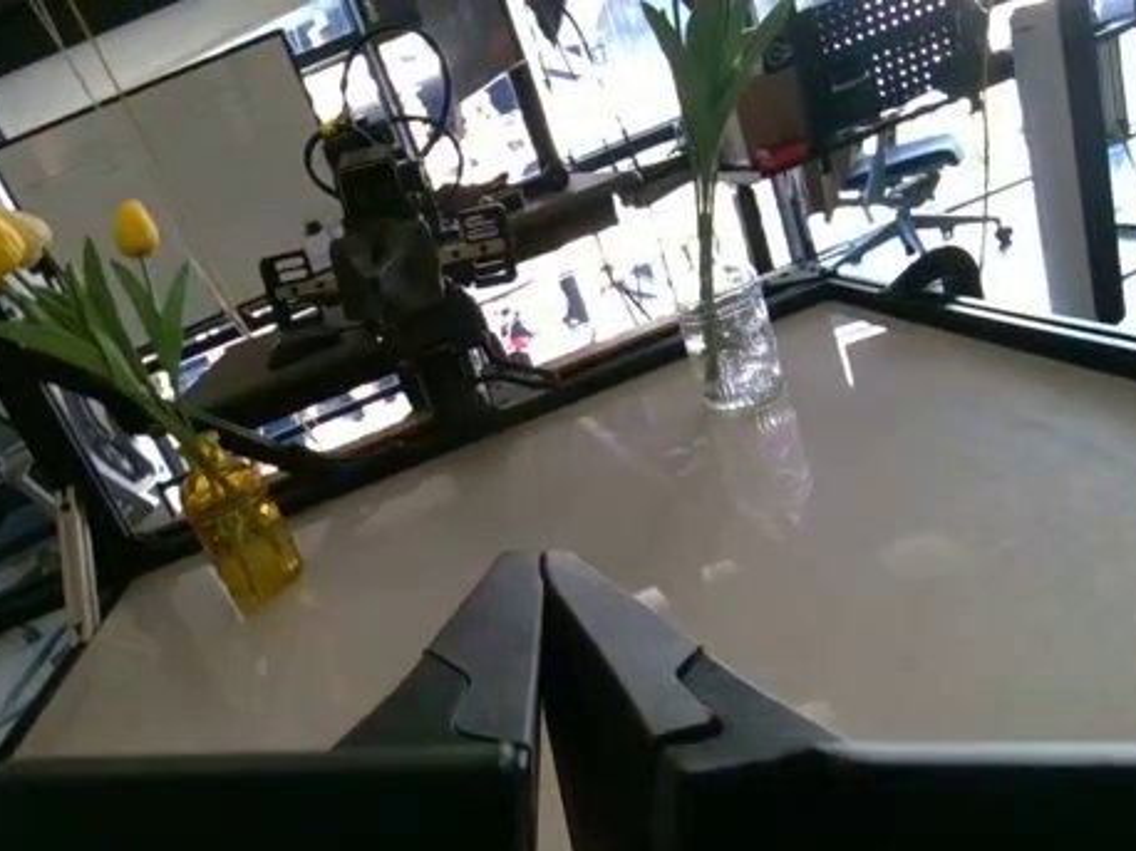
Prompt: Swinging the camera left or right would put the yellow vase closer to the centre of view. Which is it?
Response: left

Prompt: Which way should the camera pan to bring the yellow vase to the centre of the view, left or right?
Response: left

